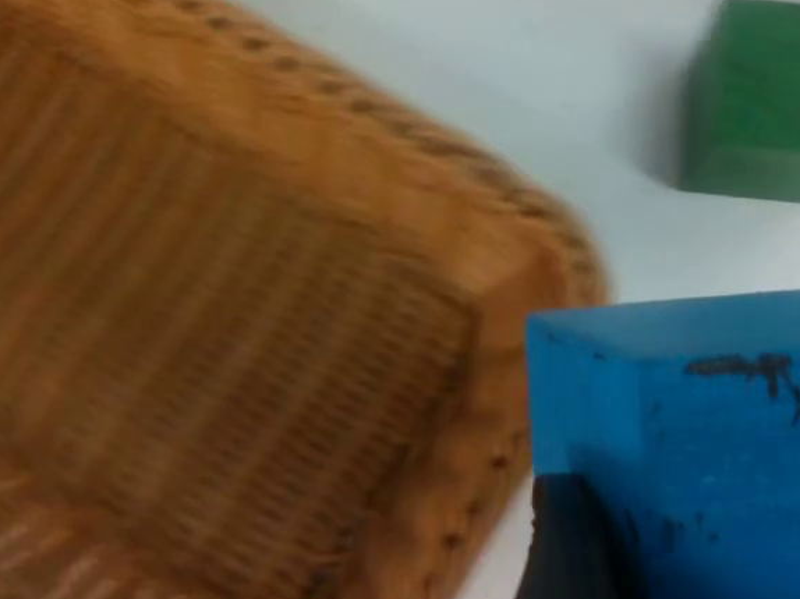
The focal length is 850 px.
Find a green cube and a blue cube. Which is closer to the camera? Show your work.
Green cube: at (779, 103), depth: about 26.3 cm
Blue cube: at (724, 421), depth: about 9.5 cm
Comparison: 9.5 < 26.3
Answer: blue cube
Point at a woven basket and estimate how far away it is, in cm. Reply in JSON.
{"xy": [271, 282], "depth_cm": 30.0}
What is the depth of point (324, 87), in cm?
25.5
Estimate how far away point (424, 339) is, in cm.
29.3
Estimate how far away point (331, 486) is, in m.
0.287
